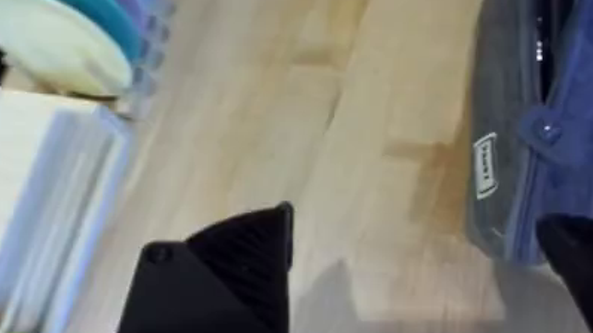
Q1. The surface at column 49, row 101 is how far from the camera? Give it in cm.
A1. 41.9 cm

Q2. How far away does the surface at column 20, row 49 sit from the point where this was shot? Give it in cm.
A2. 42.8 cm

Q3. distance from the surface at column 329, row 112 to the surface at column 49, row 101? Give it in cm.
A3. 21.5 cm

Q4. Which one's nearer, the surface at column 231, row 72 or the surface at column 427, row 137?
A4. the surface at column 427, row 137

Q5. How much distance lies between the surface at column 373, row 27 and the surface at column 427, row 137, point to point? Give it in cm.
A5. 10.4 cm

